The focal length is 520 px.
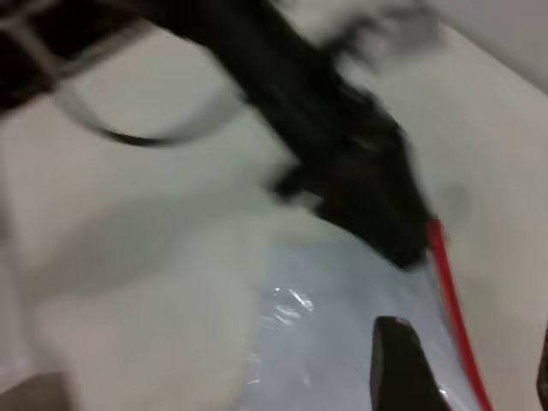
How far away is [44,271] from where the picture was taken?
617 mm

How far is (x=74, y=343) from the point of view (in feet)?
1.80

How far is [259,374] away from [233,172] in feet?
0.80

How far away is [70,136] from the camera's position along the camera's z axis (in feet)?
2.44

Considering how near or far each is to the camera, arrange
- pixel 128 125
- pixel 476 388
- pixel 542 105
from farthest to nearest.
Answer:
pixel 128 125 → pixel 542 105 → pixel 476 388

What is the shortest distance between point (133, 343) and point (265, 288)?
5.73 inches

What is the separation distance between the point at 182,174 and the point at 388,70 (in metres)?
0.28

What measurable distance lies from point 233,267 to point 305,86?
0.875ft

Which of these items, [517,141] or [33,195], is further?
[33,195]

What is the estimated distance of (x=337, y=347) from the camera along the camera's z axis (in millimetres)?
456

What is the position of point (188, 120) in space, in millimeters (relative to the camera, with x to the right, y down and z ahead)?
(-106, -118, 687)

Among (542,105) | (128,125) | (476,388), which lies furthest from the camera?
(128,125)

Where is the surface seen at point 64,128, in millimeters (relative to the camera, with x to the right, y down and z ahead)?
(-295, -118, 758)

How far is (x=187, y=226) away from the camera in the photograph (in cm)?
58.9

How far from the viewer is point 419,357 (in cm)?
10.3

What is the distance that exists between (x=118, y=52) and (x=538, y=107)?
0.60 metres

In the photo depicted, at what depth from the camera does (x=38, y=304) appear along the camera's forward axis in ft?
1.94

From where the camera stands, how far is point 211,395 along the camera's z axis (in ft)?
1.55

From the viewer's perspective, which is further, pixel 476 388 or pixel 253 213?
pixel 253 213

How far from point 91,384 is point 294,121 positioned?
35.4cm

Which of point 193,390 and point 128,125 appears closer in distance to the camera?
point 193,390

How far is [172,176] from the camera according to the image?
2.093 feet

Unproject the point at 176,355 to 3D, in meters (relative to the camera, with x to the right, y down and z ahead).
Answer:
(-0.089, 0.141, 0.505)
